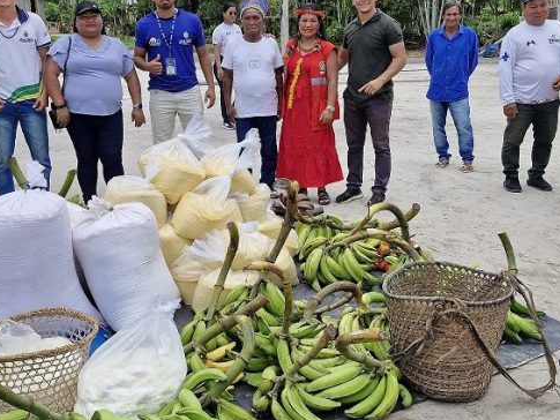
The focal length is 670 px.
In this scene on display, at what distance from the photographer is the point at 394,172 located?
751cm

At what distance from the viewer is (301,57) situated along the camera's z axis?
5.83 m

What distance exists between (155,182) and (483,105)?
32.5ft

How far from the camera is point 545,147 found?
6.66 metres

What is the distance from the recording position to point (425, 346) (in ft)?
9.70

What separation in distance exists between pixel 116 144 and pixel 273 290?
2435mm

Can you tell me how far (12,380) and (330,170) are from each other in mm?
4014

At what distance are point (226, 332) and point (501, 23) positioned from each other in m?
29.1

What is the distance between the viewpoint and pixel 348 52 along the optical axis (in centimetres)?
608

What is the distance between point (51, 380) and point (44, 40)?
10.8ft

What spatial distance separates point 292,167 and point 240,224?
2043 mm

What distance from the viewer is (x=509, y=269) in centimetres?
340

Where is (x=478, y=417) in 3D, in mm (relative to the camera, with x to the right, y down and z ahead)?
(866, 903, 2945)

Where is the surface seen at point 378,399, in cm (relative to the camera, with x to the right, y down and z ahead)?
(42, 82, 291)

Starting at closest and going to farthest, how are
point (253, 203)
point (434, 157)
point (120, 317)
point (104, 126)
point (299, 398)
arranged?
1. point (299, 398)
2. point (120, 317)
3. point (253, 203)
4. point (104, 126)
5. point (434, 157)

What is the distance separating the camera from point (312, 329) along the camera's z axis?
3.26 metres

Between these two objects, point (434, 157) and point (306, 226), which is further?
point (434, 157)

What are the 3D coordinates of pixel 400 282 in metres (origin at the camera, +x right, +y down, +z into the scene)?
(0.58, 0.35, 3.28)

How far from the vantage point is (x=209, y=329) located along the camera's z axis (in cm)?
302

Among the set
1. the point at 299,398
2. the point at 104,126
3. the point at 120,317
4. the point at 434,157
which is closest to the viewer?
the point at 299,398

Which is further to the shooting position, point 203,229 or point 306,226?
point 306,226

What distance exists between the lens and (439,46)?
7578 millimetres

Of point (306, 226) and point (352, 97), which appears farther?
point (352, 97)
